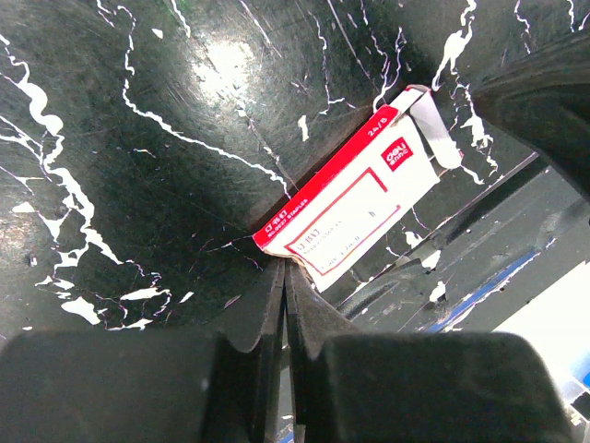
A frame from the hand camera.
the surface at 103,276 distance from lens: 0.12 m
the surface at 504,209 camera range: 0.20 m
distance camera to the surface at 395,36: 0.12 m
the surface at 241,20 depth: 0.10 m
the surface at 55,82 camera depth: 0.09 m
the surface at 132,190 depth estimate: 0.11 m
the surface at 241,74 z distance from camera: 0.11 m
